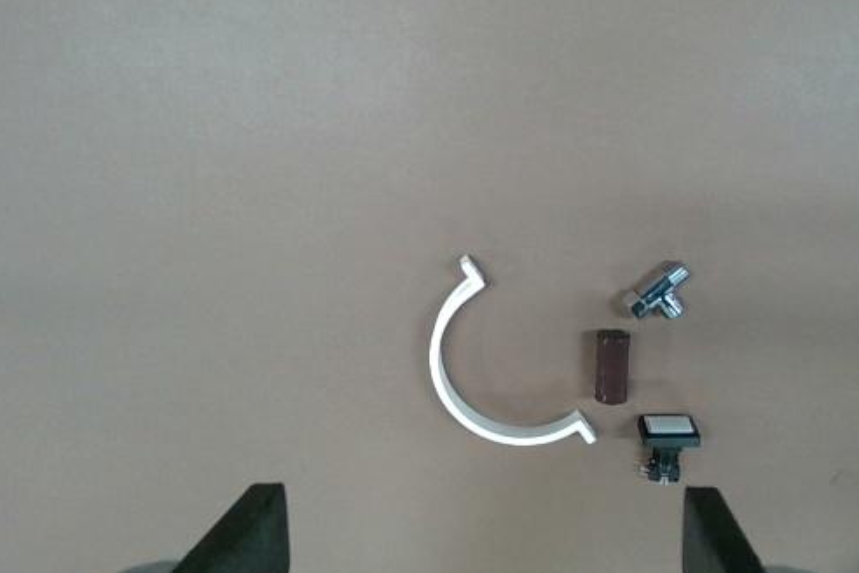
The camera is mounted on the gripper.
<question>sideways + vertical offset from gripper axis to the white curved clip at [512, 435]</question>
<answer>left by 4mm / down by 124mm</answer>
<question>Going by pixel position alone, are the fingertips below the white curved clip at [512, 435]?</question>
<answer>yes</answer>
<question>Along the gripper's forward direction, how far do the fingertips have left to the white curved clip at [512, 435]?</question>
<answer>430mm</answer>
